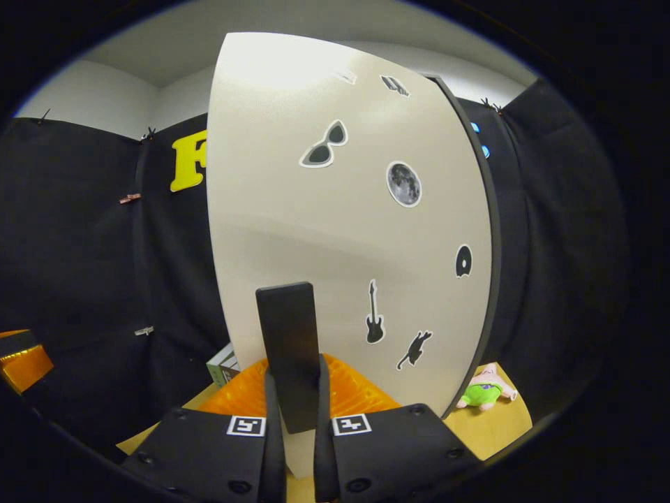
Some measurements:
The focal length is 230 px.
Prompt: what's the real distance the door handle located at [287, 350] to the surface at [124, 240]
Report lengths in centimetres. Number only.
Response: 55.4

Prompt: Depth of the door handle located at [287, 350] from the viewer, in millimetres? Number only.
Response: 106

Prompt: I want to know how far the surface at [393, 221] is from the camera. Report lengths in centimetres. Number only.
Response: 14.8

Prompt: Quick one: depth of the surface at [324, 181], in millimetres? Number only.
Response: 137

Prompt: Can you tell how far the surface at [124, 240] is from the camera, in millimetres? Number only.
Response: 366

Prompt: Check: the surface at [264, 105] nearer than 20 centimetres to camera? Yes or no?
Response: yes

